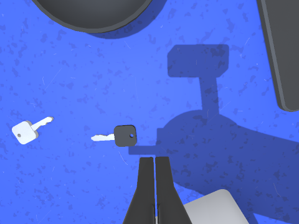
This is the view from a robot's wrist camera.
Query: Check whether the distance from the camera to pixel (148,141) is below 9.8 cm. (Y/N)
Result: N
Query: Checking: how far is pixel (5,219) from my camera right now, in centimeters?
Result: Depth: 19.8 cm.
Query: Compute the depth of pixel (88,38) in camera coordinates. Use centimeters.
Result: That's 14.7 cm.
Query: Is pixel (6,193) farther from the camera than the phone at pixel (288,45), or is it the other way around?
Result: Pixel (6,193) is further away.
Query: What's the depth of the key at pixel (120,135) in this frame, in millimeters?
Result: 162 mm from the camera.
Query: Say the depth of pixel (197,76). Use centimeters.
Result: It's roughly 14.8 cm from the lens.
